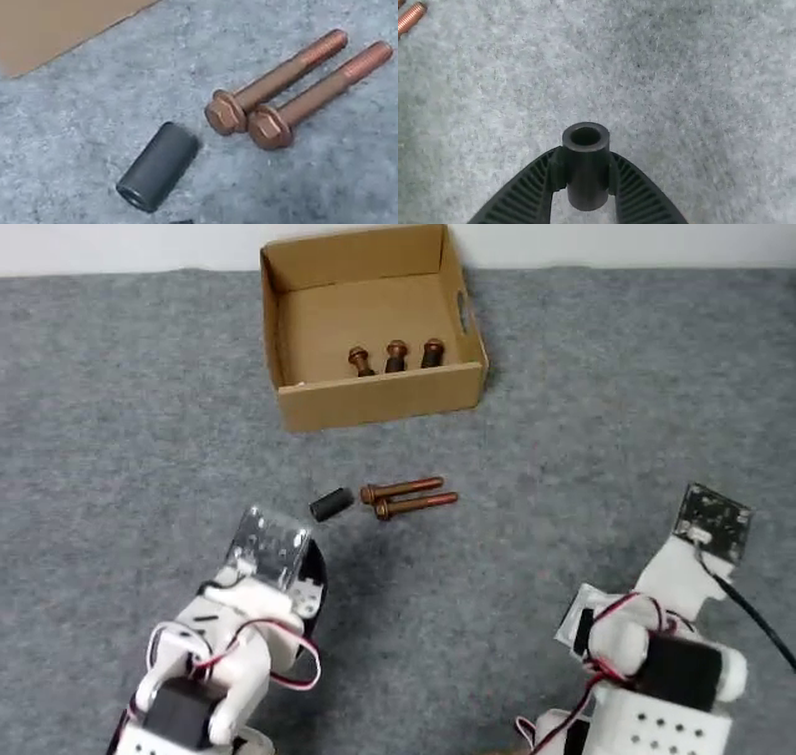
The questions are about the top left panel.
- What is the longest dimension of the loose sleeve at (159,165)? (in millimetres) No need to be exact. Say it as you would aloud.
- Thirty-seven millimetres.
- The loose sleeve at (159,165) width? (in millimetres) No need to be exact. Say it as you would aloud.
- Seventeen millimetres.
